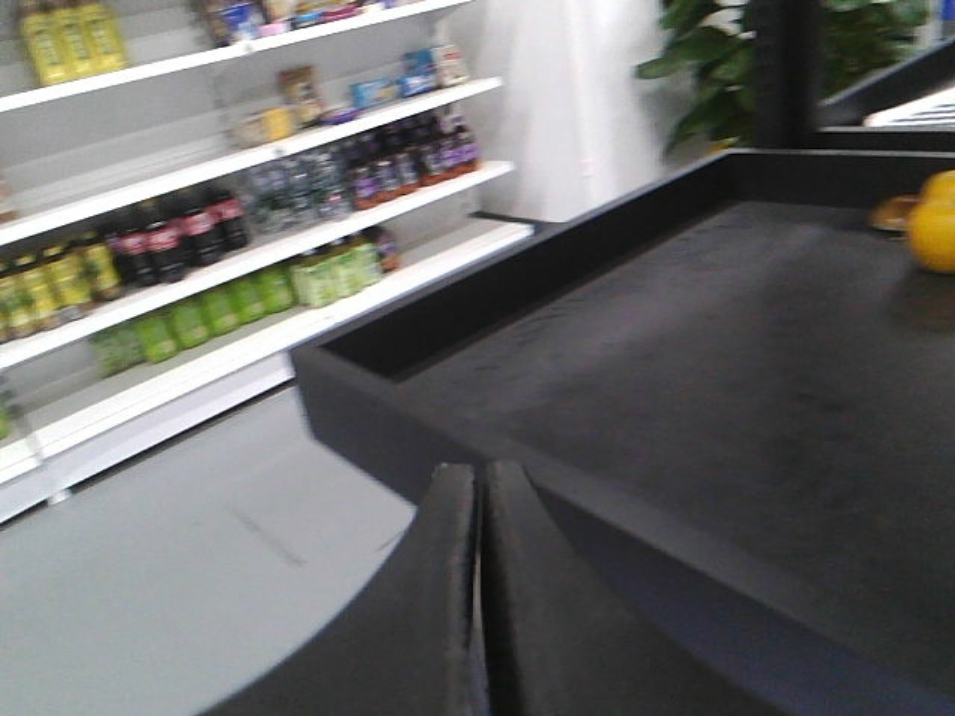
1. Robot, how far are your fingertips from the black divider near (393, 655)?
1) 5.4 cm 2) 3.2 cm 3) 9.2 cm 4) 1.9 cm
1)
